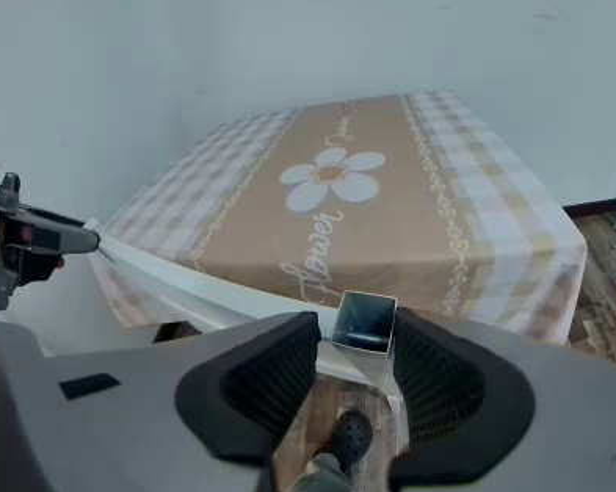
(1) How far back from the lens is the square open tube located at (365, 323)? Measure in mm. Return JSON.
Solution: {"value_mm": 119}
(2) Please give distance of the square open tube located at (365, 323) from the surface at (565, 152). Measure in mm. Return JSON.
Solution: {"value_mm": 1159}
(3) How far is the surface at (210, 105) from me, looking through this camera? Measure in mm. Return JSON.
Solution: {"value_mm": 791}
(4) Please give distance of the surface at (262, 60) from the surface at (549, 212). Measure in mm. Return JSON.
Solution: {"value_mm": 851}
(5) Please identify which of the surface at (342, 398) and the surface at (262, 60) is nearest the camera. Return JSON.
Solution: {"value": "surface at (262, 60)"}
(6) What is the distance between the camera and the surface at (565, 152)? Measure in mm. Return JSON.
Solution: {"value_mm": 563}
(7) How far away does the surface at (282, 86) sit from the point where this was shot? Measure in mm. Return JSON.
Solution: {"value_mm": 686}
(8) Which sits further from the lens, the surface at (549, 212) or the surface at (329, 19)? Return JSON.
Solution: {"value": "surface at (329, 19)"}
